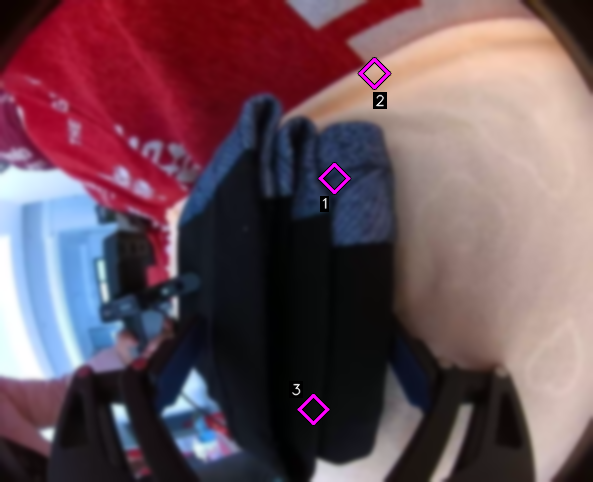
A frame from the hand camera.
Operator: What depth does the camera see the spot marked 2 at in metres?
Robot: Maybe 0.090 m.
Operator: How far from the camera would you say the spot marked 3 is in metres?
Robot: Approximately 0.088 m.
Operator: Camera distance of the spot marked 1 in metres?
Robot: That's 0.089 m.
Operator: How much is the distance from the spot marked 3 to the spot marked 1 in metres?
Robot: They're about 0.103 m apart.
